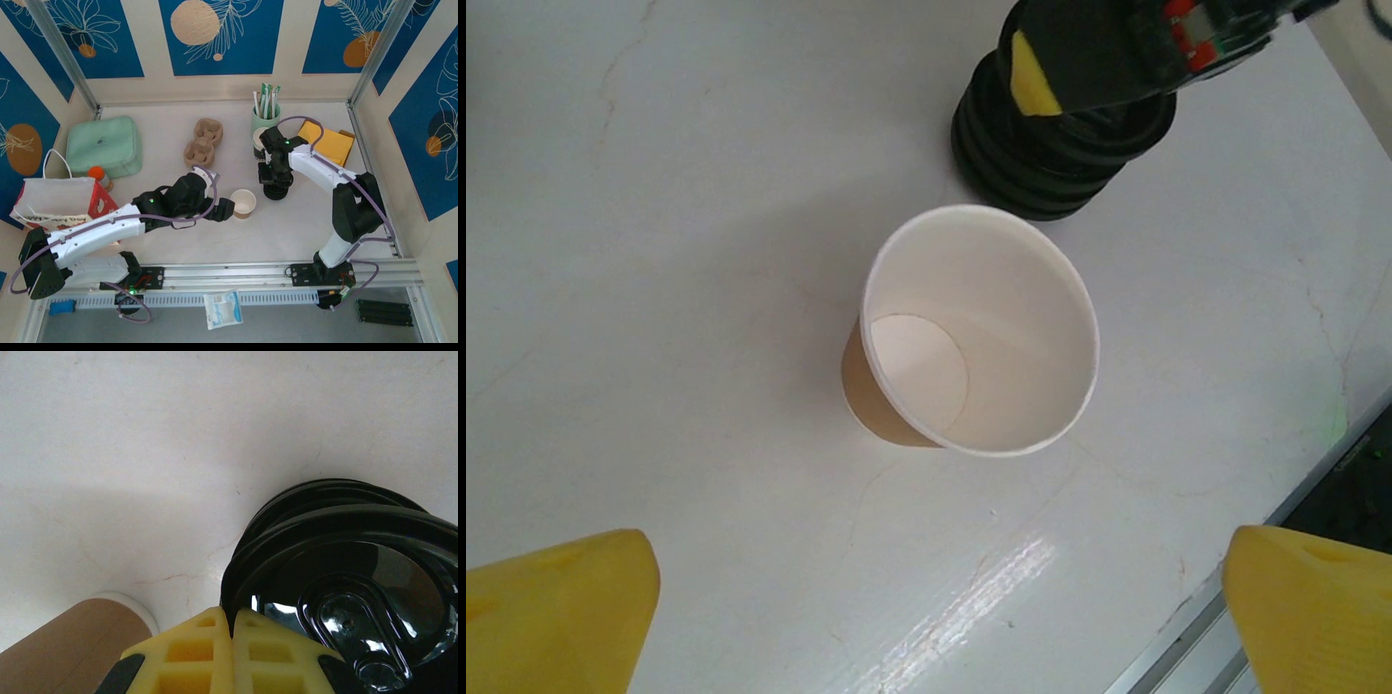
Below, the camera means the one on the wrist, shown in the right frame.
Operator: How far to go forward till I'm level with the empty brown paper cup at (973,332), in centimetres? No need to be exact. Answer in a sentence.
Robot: To be level with the empty brown paper cup at (973,332), the gripper must still advance 17cm.
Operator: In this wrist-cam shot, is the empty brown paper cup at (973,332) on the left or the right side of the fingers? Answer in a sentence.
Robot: Relative to the end effector, the empty brown paper cup at (973,332) falls on the right.
